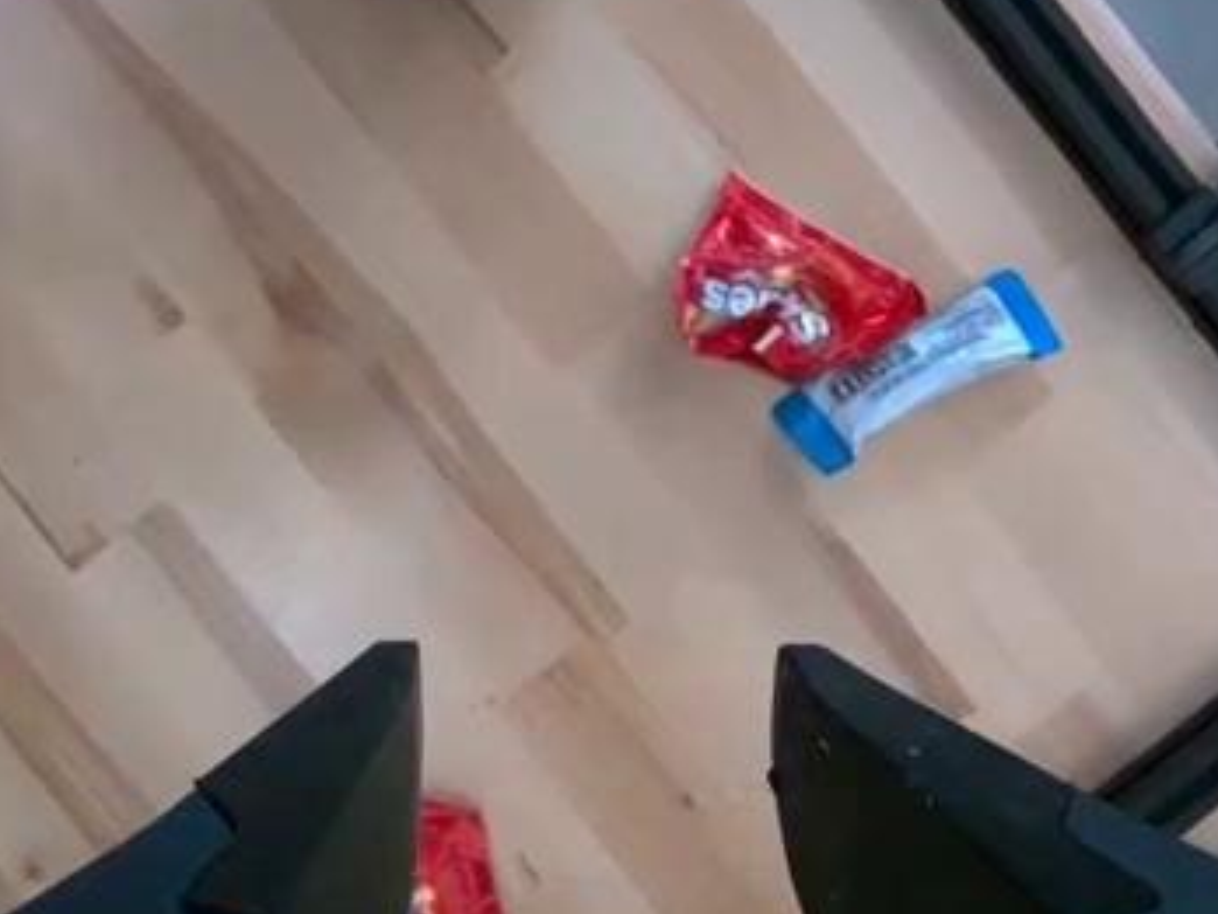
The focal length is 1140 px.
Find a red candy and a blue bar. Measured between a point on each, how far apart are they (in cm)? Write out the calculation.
Red candy: at (785, 278), depth ≈ 37.8 cm
Blue bar: at (915, 369), depth ≈ 37.0 cm
Difference in the image plane ≈ 5.1 cm
Depth difference = 37.8 - 37.0 = 0.8 cm
Total distance = √(difference in the image plane² + depth difference²) = √(5.1² + 0.8²) = 5.2 cm
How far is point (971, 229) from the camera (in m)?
0.388
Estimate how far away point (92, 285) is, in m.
0.397
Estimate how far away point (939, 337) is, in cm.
37.3
